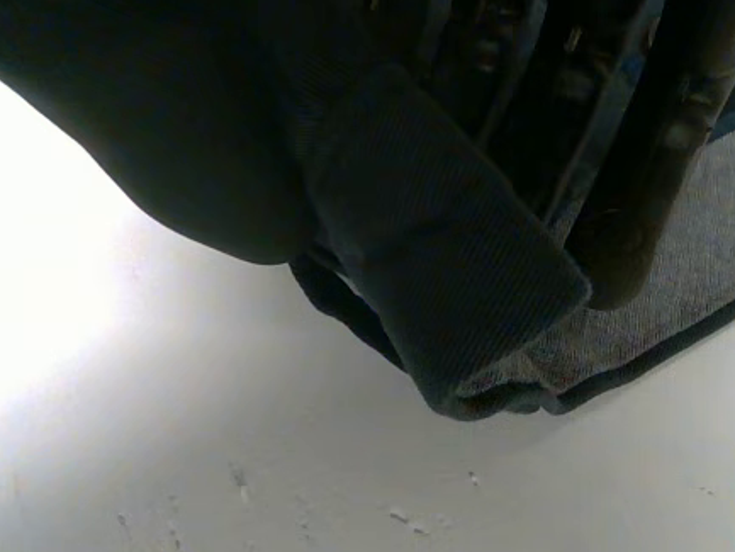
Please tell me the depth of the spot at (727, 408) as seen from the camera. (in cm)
14.5cm.
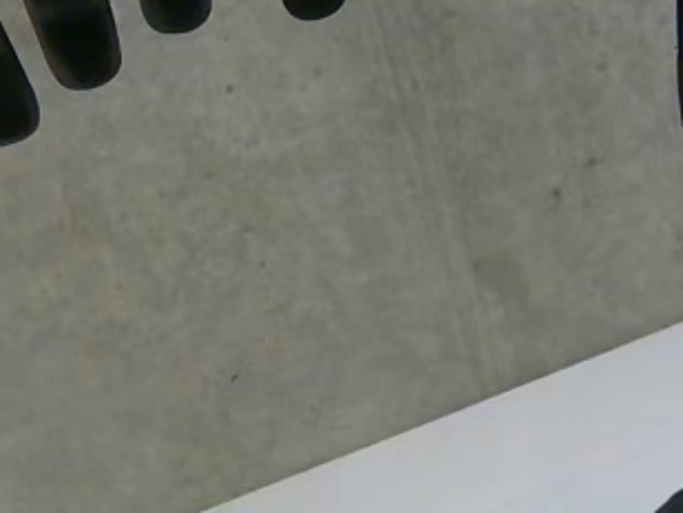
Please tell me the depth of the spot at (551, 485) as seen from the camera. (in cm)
58.4cm.
